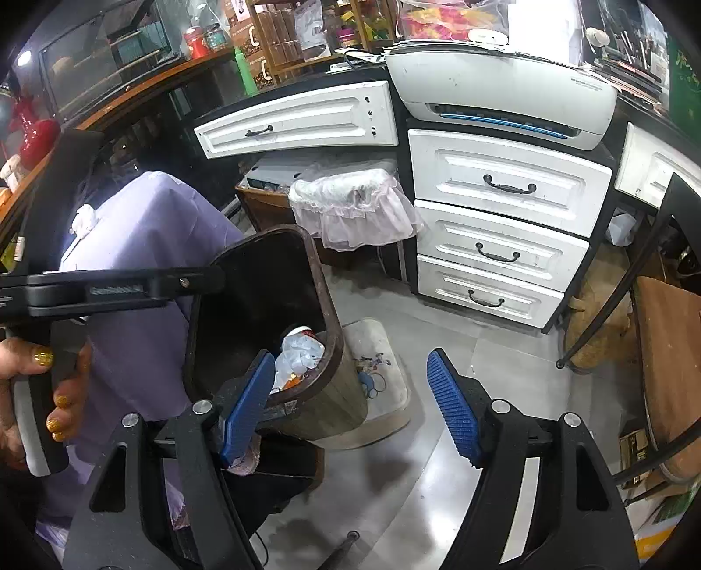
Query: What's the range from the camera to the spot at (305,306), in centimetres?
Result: 56.9 centimetres
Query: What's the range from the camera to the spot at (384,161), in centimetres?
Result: 62.0 centimetres
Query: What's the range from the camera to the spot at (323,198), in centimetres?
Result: 68.6 centimetres
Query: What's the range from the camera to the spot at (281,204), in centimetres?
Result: 88.0 centimetres
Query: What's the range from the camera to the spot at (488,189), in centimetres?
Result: 47.7 centimetres
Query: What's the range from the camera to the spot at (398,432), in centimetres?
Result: 64.7 centimetres
